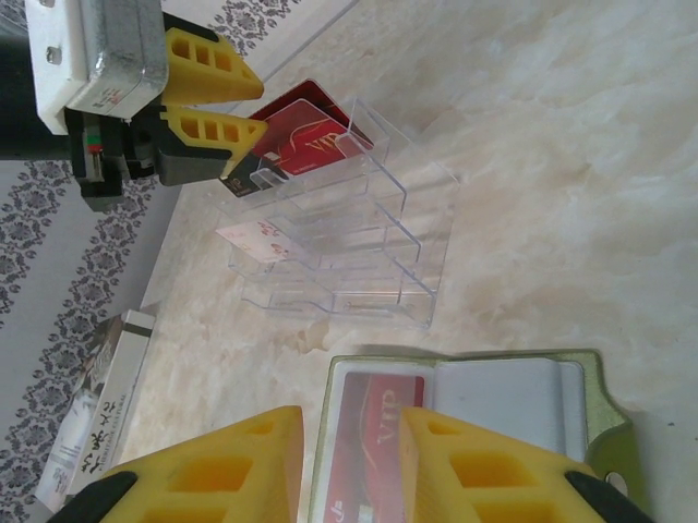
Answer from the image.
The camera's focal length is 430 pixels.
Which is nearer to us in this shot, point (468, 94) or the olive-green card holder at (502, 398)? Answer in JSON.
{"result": "olive-green card holder at (502, 398)"}
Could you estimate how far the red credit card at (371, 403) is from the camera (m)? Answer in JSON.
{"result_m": 0.251}
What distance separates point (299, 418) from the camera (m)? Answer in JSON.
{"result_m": 0.087}
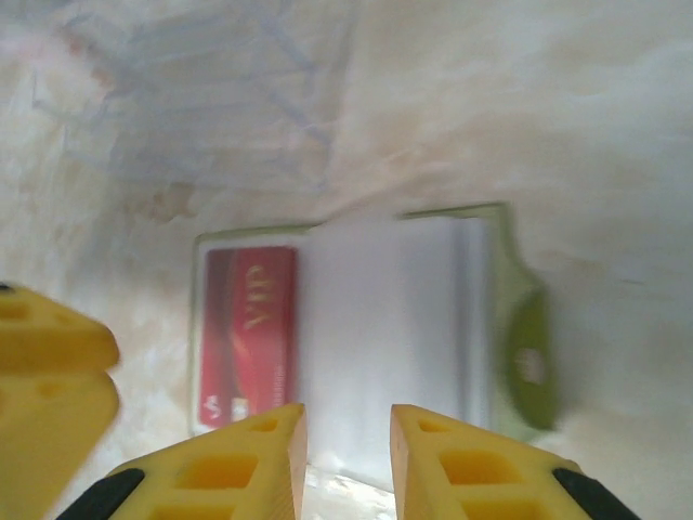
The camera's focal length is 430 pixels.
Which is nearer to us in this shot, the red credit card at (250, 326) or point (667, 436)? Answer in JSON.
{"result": "point (667, 436)"}
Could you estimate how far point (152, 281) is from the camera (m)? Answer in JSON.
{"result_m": 0.265}
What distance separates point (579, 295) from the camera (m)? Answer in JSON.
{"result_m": 0.138}
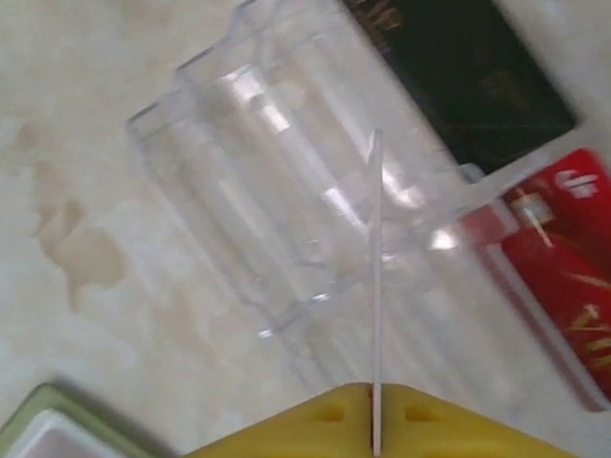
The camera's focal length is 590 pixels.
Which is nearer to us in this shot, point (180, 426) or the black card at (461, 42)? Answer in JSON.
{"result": "black card at (461, 42)"}
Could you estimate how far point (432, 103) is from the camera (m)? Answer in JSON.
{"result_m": 0.195}
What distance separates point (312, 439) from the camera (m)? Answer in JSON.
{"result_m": 0.074}
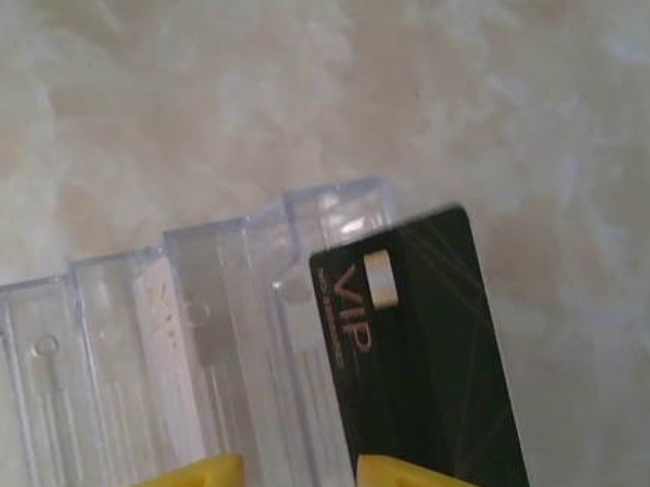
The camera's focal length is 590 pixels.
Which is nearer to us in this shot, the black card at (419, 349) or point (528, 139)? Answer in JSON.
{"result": "black card at (419, 349)"}
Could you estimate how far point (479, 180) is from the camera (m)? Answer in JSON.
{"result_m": 0.246}
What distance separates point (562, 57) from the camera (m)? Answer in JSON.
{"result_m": 0.267}
